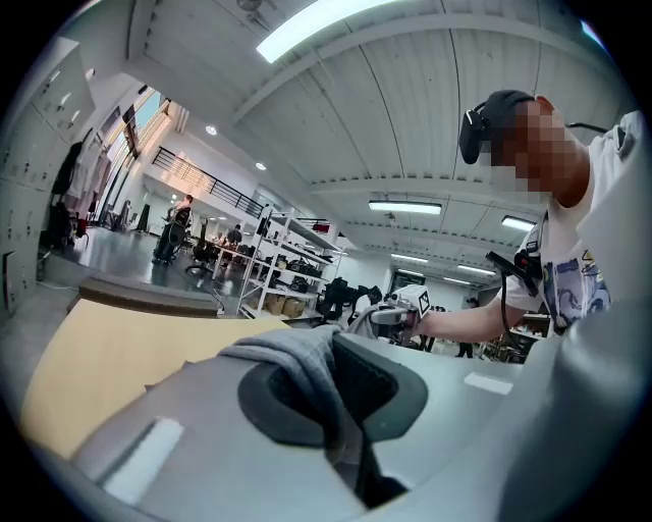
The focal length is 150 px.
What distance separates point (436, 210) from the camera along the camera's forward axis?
1.953 m

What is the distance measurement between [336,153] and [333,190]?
2.538ft

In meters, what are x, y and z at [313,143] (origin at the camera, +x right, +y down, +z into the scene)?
(-0.161, -1.682, 1.962)

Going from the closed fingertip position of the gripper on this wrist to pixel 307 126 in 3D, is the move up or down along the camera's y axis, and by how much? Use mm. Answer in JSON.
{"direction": "up", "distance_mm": 1792}

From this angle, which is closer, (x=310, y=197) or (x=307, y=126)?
(x=307, y=126)

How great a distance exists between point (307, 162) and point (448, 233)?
354.1 cm

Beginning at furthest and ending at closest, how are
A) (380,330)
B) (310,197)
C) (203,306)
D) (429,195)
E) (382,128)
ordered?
(310,197) → (429,195) → (203,306) → (382,128) → (380,330)

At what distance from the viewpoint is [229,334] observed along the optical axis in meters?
0.556

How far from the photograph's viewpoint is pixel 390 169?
6.610ft

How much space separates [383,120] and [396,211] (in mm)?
2086

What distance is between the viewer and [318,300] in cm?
326.9

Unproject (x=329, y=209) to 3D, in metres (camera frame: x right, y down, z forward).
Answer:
(0.139, -1.247, 3.911)

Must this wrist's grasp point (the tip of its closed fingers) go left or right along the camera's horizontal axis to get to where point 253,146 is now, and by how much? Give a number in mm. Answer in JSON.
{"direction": "left", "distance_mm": 1157}

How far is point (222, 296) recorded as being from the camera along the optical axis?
2255 millimetres

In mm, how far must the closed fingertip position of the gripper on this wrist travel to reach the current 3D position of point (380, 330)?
337

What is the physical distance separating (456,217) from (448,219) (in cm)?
19.3

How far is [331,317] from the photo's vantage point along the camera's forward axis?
2.984 m

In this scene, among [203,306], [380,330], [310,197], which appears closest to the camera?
[380,330]

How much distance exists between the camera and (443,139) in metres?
1.189

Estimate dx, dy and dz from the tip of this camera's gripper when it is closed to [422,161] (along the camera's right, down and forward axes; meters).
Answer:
(1.282, -1.314, 1.520)

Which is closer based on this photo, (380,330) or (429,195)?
(380,330)

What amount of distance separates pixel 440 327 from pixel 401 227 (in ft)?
12.758

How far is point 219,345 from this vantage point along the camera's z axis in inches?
17.94

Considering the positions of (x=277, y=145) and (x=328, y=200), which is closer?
(x=277, y=145)

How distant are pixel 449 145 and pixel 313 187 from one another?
8.229 ft

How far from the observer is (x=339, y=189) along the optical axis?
106.08 inches

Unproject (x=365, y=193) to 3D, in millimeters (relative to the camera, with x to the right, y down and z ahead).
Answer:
(800, -1251, 2823)
